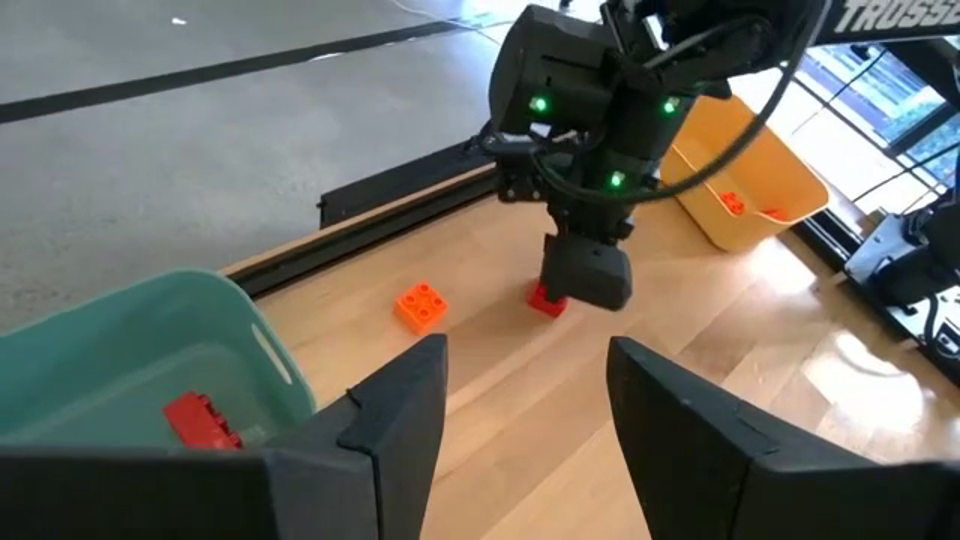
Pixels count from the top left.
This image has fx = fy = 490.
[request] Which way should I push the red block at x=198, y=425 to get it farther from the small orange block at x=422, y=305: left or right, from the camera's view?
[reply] Left.
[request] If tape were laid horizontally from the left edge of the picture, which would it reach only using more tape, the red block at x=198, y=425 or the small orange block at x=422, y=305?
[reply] The small orange block.
